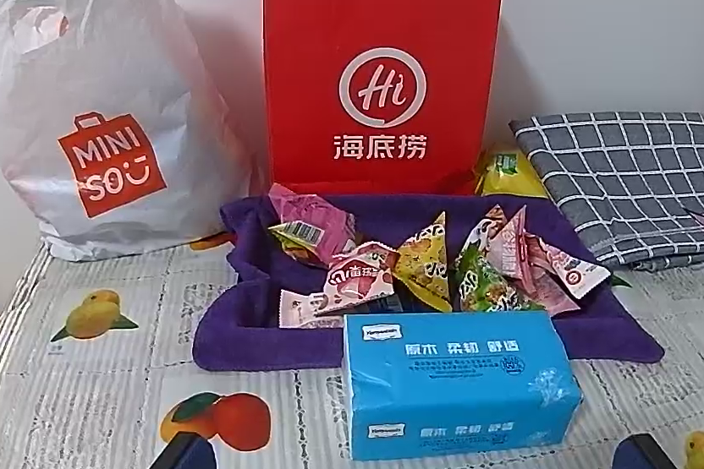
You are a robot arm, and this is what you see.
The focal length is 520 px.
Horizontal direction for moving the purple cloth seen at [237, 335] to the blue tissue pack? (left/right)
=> right
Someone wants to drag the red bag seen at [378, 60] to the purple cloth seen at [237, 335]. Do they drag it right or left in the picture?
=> left
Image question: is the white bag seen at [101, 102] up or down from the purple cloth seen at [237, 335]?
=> up
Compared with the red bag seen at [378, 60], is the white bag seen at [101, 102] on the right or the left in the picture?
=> left
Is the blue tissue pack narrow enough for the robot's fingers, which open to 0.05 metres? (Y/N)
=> N.
